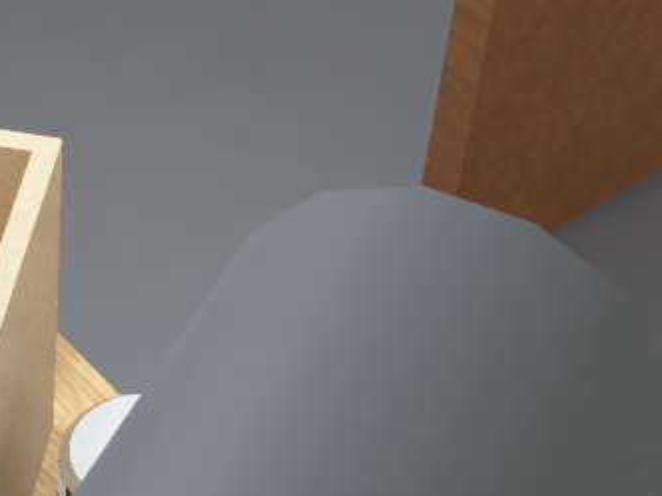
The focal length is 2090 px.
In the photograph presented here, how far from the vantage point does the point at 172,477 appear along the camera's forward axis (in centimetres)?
38.3

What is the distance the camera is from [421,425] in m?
0.390

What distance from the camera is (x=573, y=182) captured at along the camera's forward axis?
210.5cm

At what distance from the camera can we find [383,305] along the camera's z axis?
1.353ft

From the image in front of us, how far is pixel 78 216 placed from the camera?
2076 mm

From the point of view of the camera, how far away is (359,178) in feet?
7.106
